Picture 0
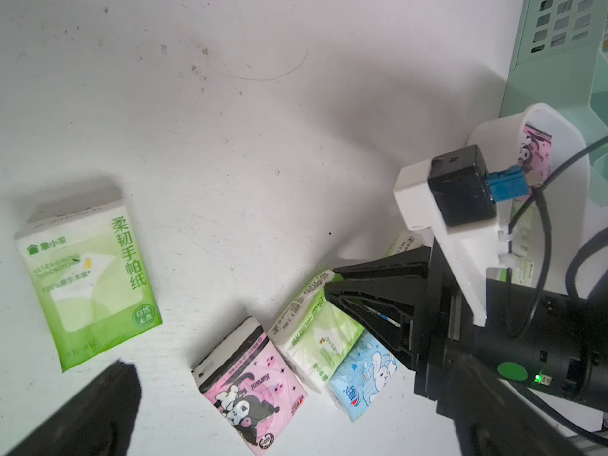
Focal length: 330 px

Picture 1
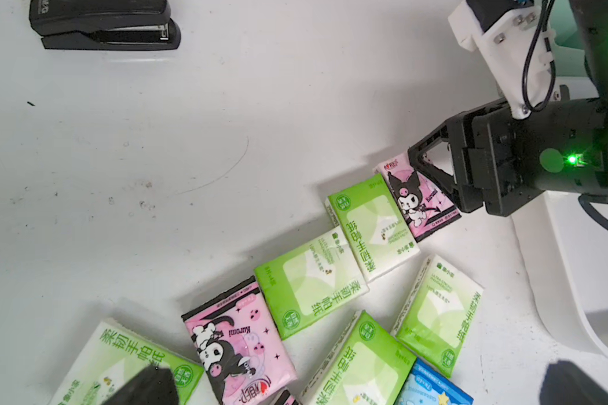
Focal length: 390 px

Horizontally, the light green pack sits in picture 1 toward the right.
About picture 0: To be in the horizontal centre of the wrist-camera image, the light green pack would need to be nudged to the right.
